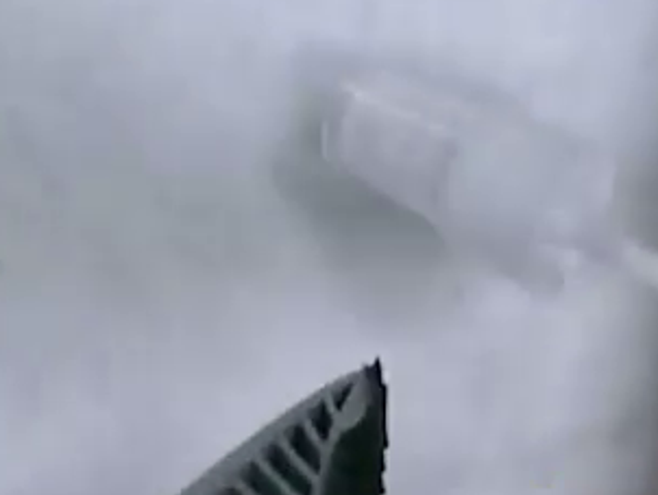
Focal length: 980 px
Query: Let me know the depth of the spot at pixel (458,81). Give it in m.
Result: About 0.163 m.
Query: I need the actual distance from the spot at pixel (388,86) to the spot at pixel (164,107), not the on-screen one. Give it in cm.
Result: About 3.8 cm.
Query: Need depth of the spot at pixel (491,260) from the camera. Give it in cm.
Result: About 16.2 cm.
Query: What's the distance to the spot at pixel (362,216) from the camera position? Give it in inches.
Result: About 6.5 in.
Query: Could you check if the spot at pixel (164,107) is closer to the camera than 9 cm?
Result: No.
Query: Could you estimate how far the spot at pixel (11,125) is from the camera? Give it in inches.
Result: About 6.8 in.
